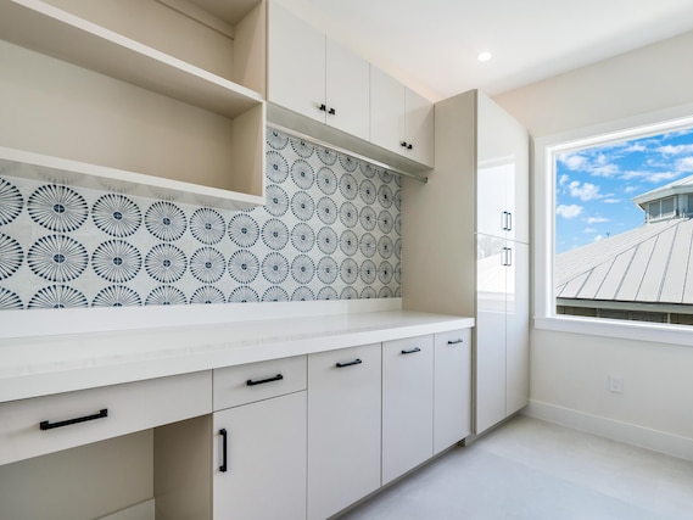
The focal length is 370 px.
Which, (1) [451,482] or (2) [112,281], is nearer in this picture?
(2) [112,281]

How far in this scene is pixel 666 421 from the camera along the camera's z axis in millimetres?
2382

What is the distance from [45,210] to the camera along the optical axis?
1434 mm

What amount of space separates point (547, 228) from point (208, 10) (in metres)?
2.74

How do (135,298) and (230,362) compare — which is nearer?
(230,362)

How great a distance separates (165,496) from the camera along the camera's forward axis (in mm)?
1522

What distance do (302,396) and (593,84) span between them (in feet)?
10.00

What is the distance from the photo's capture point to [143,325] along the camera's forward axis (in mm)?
1623

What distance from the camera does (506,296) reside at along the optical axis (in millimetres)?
2700

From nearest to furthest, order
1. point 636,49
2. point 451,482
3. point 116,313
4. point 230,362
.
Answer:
point 230,362
point 116,313
point 451,482
point 636,49

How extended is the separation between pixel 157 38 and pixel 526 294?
2.92 metres

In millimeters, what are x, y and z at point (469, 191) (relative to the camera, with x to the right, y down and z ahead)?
(827, -457, 2470)

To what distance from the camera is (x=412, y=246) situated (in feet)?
9.23

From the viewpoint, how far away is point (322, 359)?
1556 millimetres

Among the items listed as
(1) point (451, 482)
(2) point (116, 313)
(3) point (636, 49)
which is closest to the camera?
(2) point (116, 313)

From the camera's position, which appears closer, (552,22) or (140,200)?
(140,200)

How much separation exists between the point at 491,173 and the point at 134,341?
7.63 ft

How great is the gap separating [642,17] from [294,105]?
2229 millimetres

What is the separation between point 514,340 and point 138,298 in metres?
2.51

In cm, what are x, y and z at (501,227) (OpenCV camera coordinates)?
(112, -24, 266)

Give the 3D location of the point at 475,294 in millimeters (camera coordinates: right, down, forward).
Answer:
(849, 223, 2416)

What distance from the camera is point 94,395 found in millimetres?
1033

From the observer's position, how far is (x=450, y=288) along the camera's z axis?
2546 millimetres
